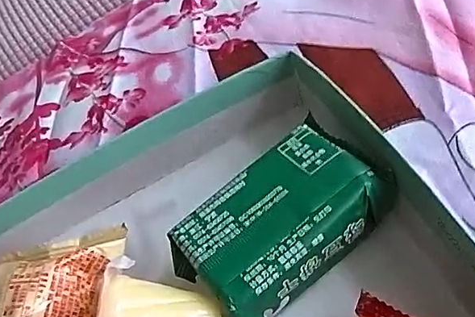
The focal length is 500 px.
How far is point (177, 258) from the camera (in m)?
0.175
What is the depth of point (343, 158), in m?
0.174
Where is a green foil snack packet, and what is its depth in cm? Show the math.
Pixel: (266, 237)
Opposite edges: (206, 285), (359, 160)
Size in the image = √((359 − 206)² + (285 − 160)²) = 198 px
True size ≈ 6.9 cm
Depth = focal length × true size / size in the image = 500 × 6.9 / 198 = 17.4 cm
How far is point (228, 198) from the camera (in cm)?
17.6
